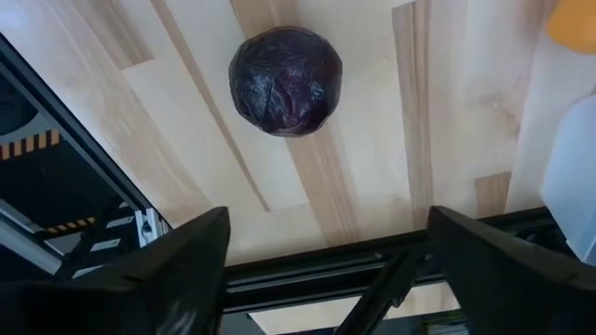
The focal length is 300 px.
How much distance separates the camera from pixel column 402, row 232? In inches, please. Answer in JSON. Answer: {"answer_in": 12.0}
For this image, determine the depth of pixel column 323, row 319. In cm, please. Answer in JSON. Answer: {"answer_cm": 41.7}
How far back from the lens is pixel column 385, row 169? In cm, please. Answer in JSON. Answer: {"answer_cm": 25.2}
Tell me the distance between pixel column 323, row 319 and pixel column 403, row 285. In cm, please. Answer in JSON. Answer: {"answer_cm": 18.1}
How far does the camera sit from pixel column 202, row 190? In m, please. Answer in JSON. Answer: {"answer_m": 0.265}
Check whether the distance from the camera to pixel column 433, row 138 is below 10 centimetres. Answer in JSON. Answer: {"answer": false}
